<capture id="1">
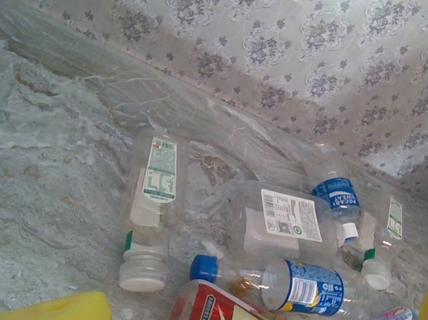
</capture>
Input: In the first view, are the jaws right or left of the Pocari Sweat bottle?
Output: Left.
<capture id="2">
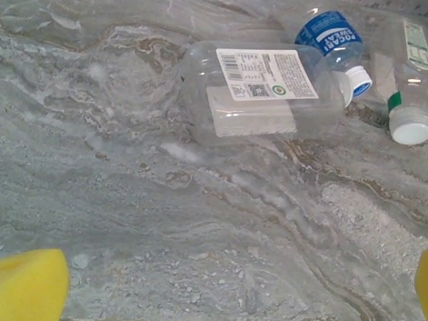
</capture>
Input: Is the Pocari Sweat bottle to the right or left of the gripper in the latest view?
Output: Right.
